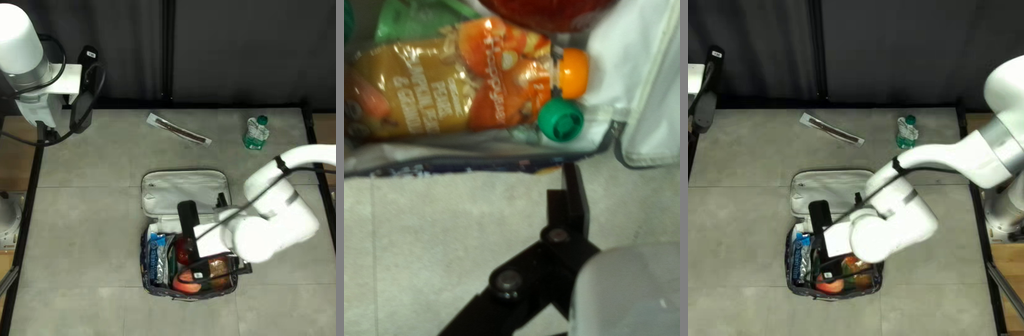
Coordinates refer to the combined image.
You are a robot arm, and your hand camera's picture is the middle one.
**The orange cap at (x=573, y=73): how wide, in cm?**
roughly 2 cm

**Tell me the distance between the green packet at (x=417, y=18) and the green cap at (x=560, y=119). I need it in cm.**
Just about 11 cm.

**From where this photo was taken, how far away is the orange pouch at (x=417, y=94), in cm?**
It's about 20 cm away.

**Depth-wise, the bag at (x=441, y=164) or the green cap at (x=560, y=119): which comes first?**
The closer one is the bag.

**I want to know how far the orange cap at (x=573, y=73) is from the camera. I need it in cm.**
Approximately 22 cm.

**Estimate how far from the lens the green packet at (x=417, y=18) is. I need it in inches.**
Close to 8 in.

